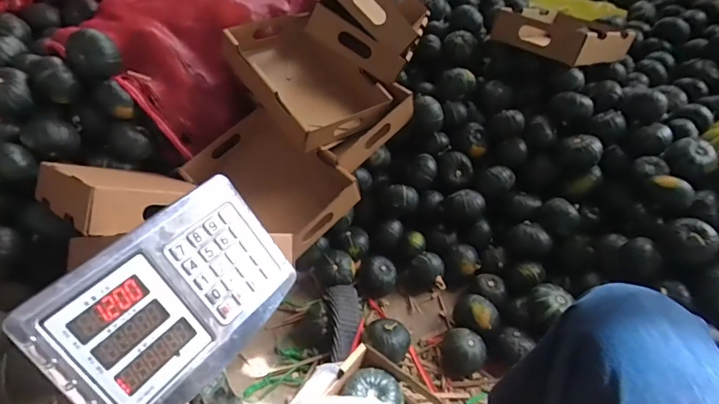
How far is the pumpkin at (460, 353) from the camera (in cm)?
77.8
